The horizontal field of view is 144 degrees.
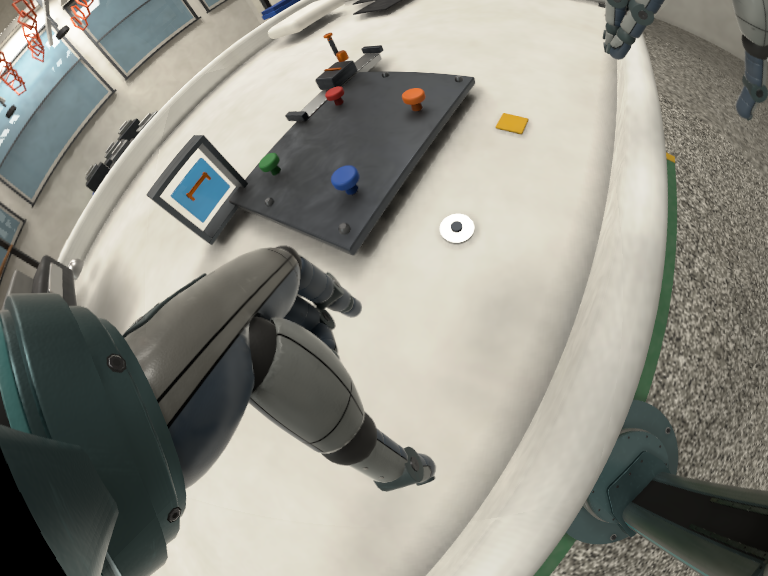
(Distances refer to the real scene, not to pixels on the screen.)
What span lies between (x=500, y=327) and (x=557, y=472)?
193mm

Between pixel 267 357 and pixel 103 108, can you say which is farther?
pixel 103 108

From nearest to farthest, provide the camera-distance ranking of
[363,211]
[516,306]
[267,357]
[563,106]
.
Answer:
[267,357] → [516,306] → [363,211] → [563,106]

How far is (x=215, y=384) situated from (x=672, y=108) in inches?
106.11

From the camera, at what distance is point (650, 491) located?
1.676 ft

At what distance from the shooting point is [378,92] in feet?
1.765

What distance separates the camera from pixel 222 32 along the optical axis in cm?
488.0

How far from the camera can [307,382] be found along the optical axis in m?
0.079

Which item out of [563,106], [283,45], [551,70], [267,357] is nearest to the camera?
[267,357]

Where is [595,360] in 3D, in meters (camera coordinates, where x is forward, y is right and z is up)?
(0.179, 0.153, -0.052)

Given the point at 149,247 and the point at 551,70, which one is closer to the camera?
the point at 551,70

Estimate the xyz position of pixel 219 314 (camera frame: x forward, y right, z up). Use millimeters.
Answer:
(68, -41, -7)

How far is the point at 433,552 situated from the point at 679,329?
1.281 metres

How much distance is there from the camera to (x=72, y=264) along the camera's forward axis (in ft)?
2.309

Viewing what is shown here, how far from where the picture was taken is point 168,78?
4.527 metres

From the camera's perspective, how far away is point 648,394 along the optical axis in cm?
78.0

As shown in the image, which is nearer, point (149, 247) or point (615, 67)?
point (615, 67)

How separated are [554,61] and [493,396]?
2.445 feet

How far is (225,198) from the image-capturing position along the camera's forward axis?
60.9 centimetres

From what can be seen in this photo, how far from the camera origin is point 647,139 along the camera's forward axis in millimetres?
223

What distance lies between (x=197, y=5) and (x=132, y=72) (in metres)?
2.290

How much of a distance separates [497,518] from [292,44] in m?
1.649

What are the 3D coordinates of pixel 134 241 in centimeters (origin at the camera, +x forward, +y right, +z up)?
(72.6, -78.5, 14.6)
